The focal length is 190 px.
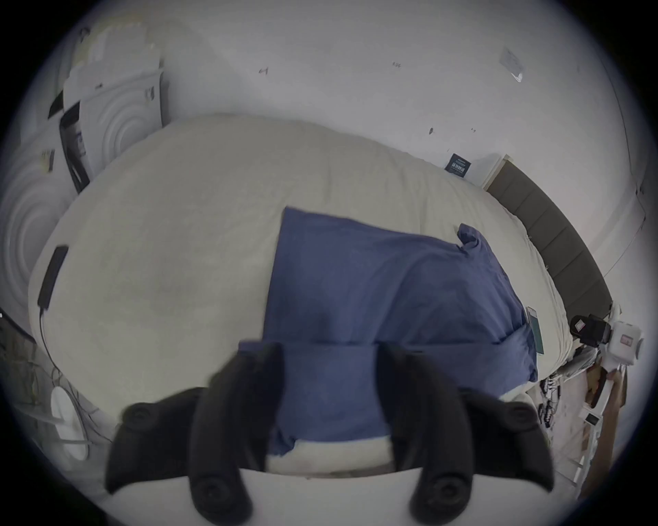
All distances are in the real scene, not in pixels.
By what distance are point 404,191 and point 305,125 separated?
23.52 inches

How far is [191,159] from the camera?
0.411 metres

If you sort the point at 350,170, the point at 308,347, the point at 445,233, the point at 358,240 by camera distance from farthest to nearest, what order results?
the point at 350,170
the point at 445,233
the point at 358,240
the point at 308,347

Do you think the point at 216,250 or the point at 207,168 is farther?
the point at 207,168

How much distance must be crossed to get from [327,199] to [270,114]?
2.753 ft

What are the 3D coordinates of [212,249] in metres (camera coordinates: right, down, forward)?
(-0.185, -0.023, 0.275)

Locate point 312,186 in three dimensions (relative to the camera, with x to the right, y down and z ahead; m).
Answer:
(-0.038, -0.180, 0.431)

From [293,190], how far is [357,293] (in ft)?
0.867

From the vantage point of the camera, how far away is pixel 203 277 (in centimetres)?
24.6

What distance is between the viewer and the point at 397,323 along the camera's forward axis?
276 mm

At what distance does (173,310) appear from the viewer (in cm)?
20.7

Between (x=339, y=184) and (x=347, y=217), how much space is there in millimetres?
127

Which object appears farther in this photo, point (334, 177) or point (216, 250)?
point (334, 177)

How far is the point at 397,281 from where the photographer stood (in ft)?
1.044

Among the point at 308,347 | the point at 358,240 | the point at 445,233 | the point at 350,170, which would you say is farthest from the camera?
the point at 350,170

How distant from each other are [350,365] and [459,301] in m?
0.251

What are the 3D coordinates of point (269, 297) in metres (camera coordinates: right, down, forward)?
(-0.081, 0.046, 0.255)

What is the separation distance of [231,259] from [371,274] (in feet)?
0.731

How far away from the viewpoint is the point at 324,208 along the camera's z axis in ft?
1.283

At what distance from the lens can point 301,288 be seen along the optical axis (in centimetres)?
27.4

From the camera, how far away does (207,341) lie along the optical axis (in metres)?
0.202

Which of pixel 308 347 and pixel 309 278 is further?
pixel 309 278

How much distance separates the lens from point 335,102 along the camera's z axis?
2.583ft
